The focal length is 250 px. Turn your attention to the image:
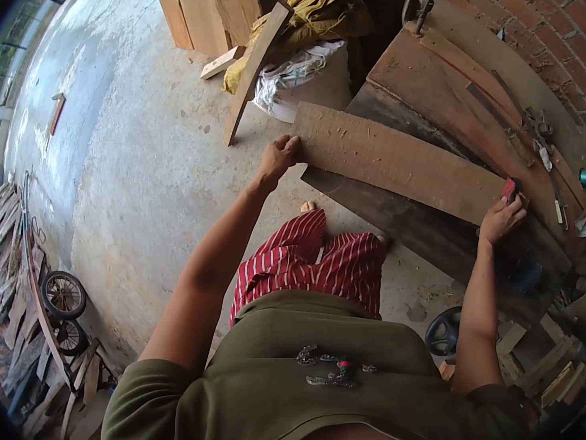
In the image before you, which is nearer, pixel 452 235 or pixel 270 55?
pixel 452 235

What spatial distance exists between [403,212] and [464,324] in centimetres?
27.6

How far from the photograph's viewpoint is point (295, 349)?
193mm

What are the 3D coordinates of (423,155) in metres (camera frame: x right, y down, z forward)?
(0.270, -0.136, 0.451)

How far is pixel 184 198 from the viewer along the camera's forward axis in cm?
140.9

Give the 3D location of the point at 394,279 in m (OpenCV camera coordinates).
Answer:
(0.552, 0.335, 1.253)

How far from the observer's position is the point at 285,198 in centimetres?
130.0

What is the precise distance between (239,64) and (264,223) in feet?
2.659

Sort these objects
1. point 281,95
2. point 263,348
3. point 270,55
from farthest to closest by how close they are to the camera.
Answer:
point 281,95
point 270,55
point 263,348

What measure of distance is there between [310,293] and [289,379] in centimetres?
22.8

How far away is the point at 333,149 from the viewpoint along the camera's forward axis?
491 mm

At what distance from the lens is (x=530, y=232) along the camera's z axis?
0.415 metres

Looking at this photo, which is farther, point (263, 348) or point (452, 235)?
point (452, 235)

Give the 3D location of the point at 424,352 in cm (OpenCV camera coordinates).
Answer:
(13.0, 13.8, 20.0)

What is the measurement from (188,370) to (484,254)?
52.6cm

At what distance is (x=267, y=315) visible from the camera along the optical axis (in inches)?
8.75

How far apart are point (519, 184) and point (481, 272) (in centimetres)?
28.2

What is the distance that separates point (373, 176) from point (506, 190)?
318mm

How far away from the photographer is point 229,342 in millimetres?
199

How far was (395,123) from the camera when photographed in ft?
1.575

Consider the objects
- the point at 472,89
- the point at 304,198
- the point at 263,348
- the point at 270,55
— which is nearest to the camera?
the point at 263,348

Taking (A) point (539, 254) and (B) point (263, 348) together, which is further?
(A) point (539, 254)

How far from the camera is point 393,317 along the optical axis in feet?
4.268
